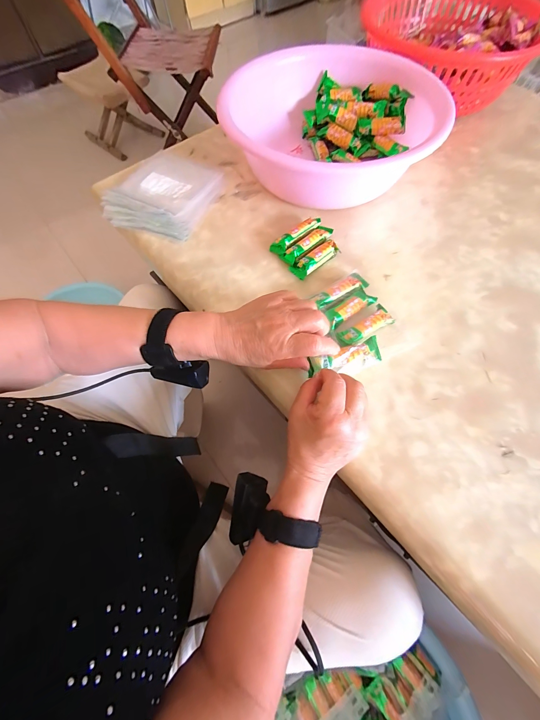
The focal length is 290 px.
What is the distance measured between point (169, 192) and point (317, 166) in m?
0.262

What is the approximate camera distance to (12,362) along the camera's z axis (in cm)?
25.3

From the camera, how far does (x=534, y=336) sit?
37.7cm

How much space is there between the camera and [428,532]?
28.9cm

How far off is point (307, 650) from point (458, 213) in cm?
63.3

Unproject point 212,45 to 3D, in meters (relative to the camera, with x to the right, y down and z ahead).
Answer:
(-0.208, -1.131, 1.026)

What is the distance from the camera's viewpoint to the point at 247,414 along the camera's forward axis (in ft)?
2.804

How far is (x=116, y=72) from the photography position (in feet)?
2.888

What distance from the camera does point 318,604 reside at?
0.992ft

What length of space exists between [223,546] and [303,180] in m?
0.512

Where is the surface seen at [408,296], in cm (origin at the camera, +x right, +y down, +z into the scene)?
(19.8, -9.0, 40.9)

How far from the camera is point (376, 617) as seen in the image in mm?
289

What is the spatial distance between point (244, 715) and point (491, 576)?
24.5cm

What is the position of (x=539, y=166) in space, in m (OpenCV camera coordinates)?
(0.493, -0.354, 0.522)

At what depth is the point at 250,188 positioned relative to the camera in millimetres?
500

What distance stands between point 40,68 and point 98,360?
1753mm

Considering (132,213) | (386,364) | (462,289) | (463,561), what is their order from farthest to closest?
(132,213) > (462,289) > (386,364) > (463,561)

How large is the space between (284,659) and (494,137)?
860mm

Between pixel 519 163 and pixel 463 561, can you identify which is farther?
pixel 519 163

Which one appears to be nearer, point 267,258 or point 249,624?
point 249,624

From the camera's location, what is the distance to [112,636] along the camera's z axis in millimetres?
177

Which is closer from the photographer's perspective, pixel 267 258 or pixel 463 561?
pixel 463 561

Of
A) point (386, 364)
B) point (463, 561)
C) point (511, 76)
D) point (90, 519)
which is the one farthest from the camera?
point (511, 76)
